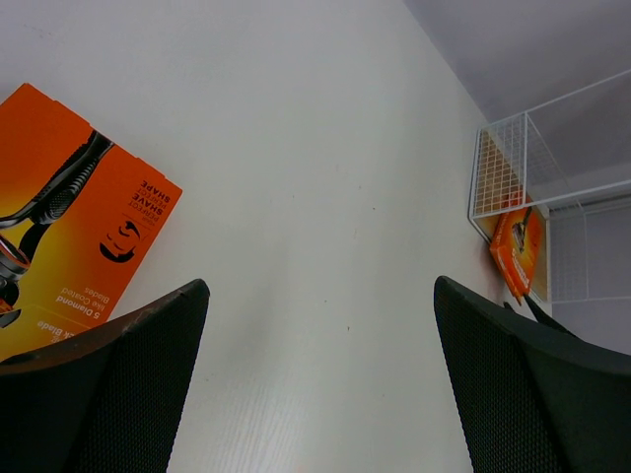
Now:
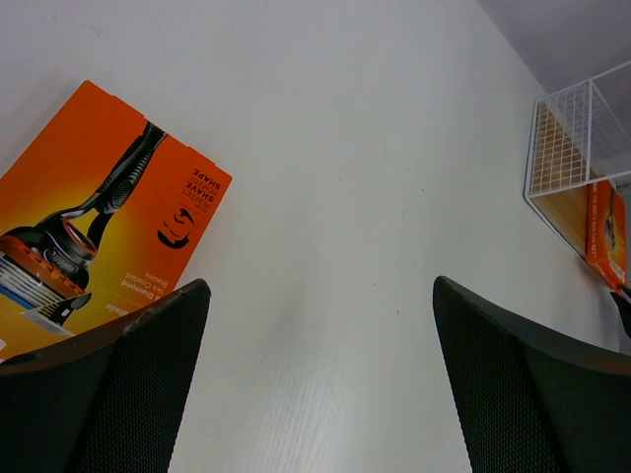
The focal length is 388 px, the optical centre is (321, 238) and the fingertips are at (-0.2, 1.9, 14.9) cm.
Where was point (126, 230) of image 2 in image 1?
[64, 242]
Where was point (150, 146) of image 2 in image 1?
[95, 155]
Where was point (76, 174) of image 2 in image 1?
[9, 182]
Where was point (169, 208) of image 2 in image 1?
[113, 220]
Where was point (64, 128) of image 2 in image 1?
out of view
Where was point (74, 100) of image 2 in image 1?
[10, 102]
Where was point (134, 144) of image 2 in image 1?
[77, 152]
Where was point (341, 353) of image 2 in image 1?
[293, 370]
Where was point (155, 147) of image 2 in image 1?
[100, 156]
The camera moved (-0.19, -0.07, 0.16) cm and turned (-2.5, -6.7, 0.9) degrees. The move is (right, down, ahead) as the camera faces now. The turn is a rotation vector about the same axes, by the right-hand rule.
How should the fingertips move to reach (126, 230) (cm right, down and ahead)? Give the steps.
In image 1: (64, 242)
Lens distortion: small
Without the rotation = (64, 242) rotated by (2.5, 6.7, -0.9) degrees = (125, 229)
Shift in x = 125 − 126 = -1 px, too small to triangulate
Depth by eye ≈ 21.7 cm
Right of the camera = (x − centre x) × depth ÷ focal length = (126 − 321) × 21.7 ÷ 388 = -10.9 cm
Down from the camera = (y − centre y) × depth ÷ focal length = (230 − 238) × 21.7 ÷ 388 = -0.4 cm
From the fingertips = (right, down, depth) − fingertips = (-10.9, -0.4, 21.7) − (-0.2, 1.9, 14.9) = (-10.7, -2.3, 6.8) cm
Between the fingers? no
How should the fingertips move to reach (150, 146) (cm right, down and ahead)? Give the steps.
In image 1: (95, 155)
Lens distortion: small
Without the rotation = (95, 155) rotated by (2.5, 6.7, -0.9) degrees = (149, 146)
Shift in x = 149 − 150 = -1 px, too small to triangulate
Depth by eye ≈ 23.2 cm
Right of the camera = (x − centre x) × depth ÷ focal length = (150 − 321) × 23.2 ÷ 388 = -10.2 cm
Down from the camera = (y − centre y) × depth ÷ focal length = (146 − 238) × 23.2 ÷ 388 = -5.5 cm
From the fingertips = (right, down, depth) − fingertips = (-10.2, -5.5, 23.2) − (-0.2, 1.9, 14.9) = (-10.0, -7.4, 8.3) cm
Between the fingers? no
